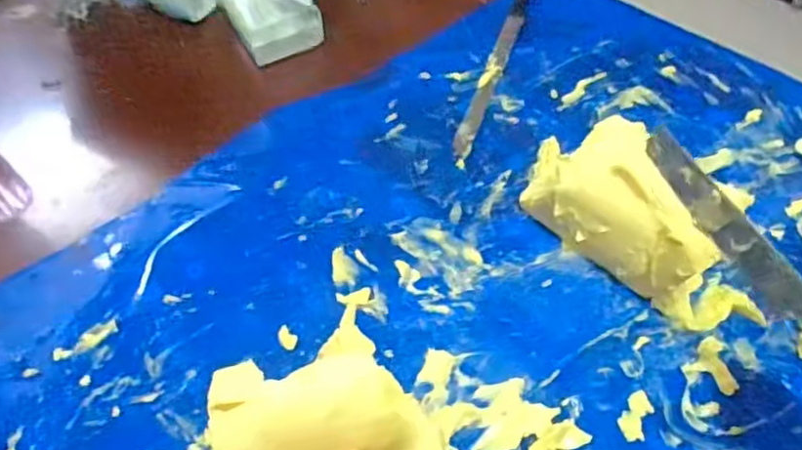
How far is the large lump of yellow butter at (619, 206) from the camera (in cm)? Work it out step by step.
Endpoints: (552, 137), (647, 298)
True size ≈ 17.2 cm
Size in the image = √((647 − 552)² + (298 − 137)²) = 187 px
Focal length ≈ 630 px
Distance from the camera = focal length × true size / size in the image = 630 × 17.2 / 187 = 57.9 cm
